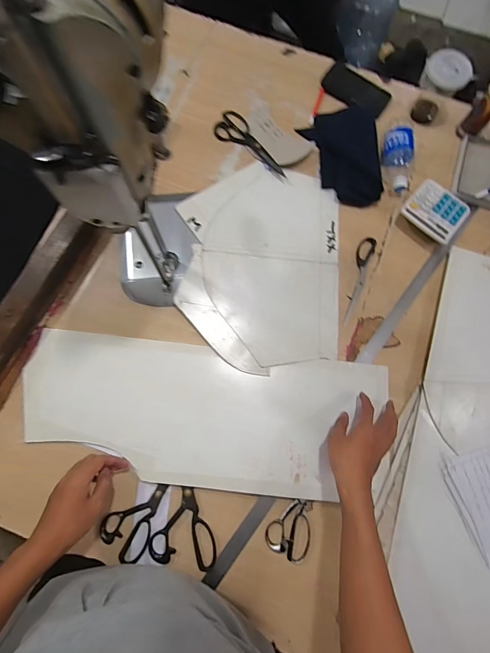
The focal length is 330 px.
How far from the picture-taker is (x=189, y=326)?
26.34 inches

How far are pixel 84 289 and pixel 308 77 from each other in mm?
765

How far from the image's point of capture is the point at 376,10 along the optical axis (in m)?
1.753

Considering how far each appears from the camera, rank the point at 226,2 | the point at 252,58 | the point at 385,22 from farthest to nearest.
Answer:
the point at 385,22 > the point at 226,2 > the point at 252,58

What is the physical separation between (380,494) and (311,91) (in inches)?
36.79

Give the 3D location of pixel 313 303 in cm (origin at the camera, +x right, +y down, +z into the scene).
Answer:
(14.5, -4.8, 69.9)

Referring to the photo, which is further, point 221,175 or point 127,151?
point 221,175

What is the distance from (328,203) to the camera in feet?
2.495

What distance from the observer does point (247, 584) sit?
57.3 cm

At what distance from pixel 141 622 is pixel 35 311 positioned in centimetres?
55.0

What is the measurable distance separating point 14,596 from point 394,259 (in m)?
0.838

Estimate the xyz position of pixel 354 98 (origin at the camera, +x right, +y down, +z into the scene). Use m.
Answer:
(0.270, -0.562, 0.817)

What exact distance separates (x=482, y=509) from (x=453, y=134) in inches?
33.06

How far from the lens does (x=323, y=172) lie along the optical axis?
77.4cm

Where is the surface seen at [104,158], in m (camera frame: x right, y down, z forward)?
(-0.141, -0.168, 0.332)

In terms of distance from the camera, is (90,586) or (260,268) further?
(260,268)

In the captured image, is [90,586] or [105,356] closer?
[90,586]

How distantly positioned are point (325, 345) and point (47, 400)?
21.68 inches

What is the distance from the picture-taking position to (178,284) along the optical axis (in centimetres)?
68.4

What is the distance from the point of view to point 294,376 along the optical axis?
0.654 m

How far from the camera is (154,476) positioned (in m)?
0.598

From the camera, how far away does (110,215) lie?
0.391 meters

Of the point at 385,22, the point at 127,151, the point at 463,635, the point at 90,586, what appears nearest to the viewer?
the point at 127,151
